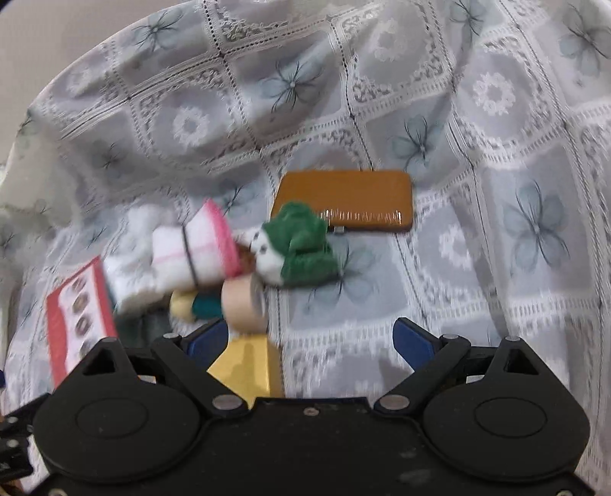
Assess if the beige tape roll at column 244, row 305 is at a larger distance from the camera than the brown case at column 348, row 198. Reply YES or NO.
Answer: NO
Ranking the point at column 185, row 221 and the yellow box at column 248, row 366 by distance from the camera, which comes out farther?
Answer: the point at column 185, row 221
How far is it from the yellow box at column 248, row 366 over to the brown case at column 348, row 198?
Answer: 19.5cm
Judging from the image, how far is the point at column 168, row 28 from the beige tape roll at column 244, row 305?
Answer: 29.2cm
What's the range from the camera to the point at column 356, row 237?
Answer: 28.9cm
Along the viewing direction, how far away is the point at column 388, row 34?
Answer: 21.3cm
